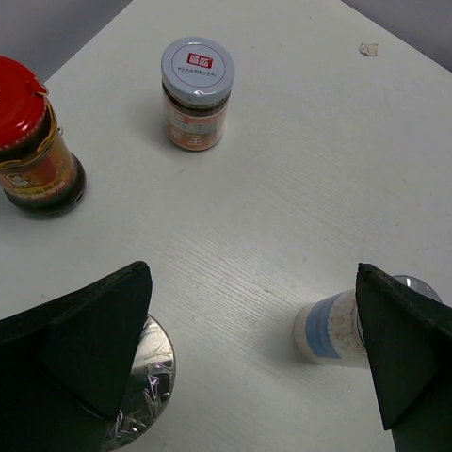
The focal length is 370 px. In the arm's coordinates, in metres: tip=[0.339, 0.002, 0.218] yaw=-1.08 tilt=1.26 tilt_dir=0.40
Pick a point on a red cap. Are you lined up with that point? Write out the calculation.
Red cap: at (7, 94)
Spot straight below the gripper: (200, 324)
Offset right in the image ≈ -0.139 m
Offset up in the image ≈ 0.116 m
Image right, in the arm's axes = (cos(yaw), sin(yaw)) = (cos(-1.08), sin(-1.08)) = (0.471, -0.882)
Image up, in the arm's axes = (-sin(yaw), cos(yaw)) = (0.882, 0.471)
Move = offset right × image right + offset up × image up = -0.139 × (0.471, -0.882) + 0.116 × (0.882, 0.471) = (0.037, 0.177) m
Goal = tip + move = (0.339, 0.002) + (0.037, 0.177) = (0.376, 0.179) m
Length of the move = √(0.037² + 0.177²) = 0.181 m
Lined up (within 0.02 m)? 0.181 ≥ 0.02, so no
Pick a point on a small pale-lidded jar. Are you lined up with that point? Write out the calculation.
Small pale-lidded jar: at (198, 68)
Spot straight below the gripper: (200, 324)
Offset right in the image ≈ -0.026 m
Offset up in the image ≈ 0.195 m
Image right, in the arm's axes = (cos(yaw), sin(yaw)) = (cos(-1.08), sin(-1.08)) = (0.471, -0.882)
Image up, in the arm's axes = (-sin(yaw), cos(yaw)) = (0.882, 0.471)
Move = offset right × image right + offset up × image up = -0.026 × (0.471, -0.882) + 0.195 × (0.882, 0.471) = (0.160, 0.115) m
Goal = tip + move = (0.339, 0.002) + (0.160, 0.115) = (0.499, 0.117) m
Length of the move = √(0.160² + 0.115²) = 0.197 m
Lined up (within 0.02 m)? 0.197 ≥ 0.02, so no
